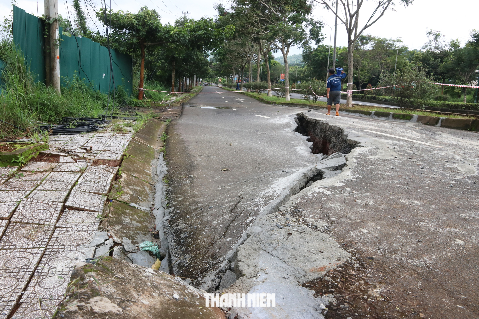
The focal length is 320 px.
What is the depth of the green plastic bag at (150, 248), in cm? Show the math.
Edges: (139, 246), (160, 256)
Physical size ≈ 20.2 cm
Size in the image = √((160 − 139)² + (256 − 246)²) = 23 px
Distance = focal length × physical size ÷ size in the image = 320 × 20.2 ÷ 23 = 281.0 cm
